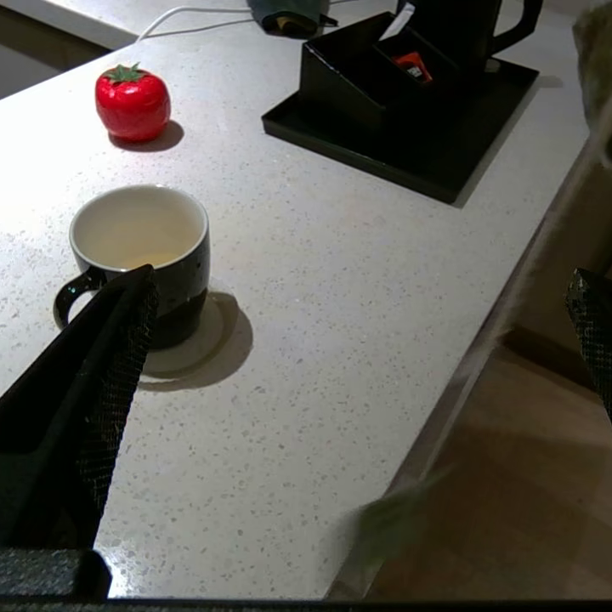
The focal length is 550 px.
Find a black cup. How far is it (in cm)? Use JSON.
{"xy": [138, 228], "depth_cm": 39.9}
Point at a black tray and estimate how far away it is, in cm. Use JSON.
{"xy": [425, 158], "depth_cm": 60.6}
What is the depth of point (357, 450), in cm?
38.2
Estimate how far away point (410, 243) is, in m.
0.525
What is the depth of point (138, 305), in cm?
11.3
